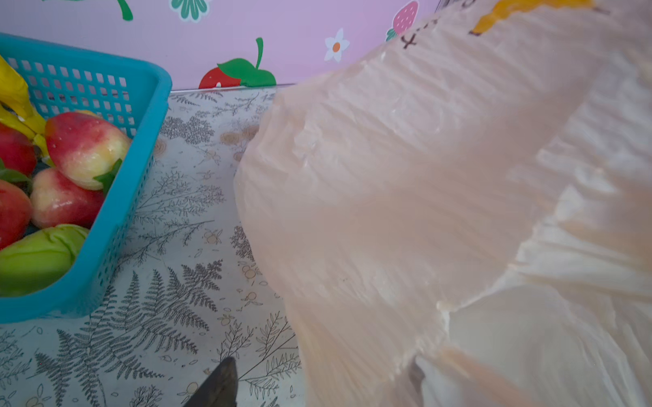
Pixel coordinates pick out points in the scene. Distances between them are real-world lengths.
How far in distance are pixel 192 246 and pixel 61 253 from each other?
0.358 feet

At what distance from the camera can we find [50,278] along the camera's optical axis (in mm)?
202

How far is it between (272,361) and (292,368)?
20mm

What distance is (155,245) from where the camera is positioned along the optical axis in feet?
0.962

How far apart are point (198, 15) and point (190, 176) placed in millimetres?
248

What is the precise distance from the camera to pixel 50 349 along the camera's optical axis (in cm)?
21.9

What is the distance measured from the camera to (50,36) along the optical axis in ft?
1.187

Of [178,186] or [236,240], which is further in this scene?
[178,186]

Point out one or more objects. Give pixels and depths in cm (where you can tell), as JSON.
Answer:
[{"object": "plastic bag", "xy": [432, 171]}, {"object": "fake fruits", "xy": [73, 150], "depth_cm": 23.3}]

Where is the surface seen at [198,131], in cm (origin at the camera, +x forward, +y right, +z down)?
(41.2, -19.3, -10.0)

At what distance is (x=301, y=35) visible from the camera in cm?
53.6

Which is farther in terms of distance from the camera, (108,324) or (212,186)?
(212,186)

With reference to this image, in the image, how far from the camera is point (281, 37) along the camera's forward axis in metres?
0.517

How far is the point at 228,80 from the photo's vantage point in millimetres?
519

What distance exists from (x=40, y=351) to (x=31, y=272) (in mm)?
71

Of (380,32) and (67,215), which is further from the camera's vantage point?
(380,32)

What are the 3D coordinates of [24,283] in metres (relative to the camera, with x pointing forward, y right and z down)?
(0.195, -0.220, 0.054)

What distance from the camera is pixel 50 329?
0.228m
